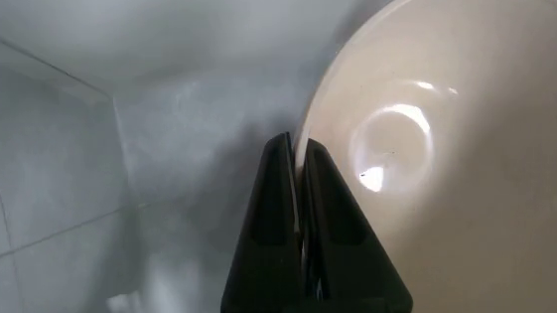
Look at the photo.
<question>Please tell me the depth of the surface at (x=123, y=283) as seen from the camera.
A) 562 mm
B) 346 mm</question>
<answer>A) 562 mm</answer>
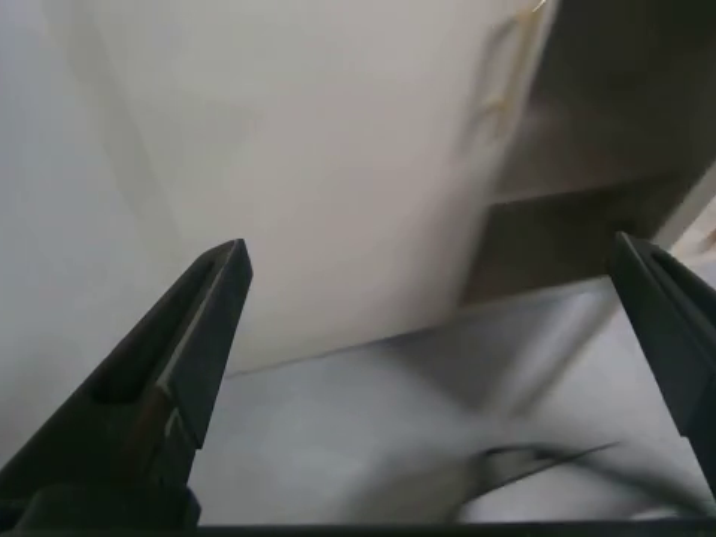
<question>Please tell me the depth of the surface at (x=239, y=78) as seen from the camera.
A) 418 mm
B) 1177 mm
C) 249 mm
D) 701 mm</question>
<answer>A) 418 mm</answer>
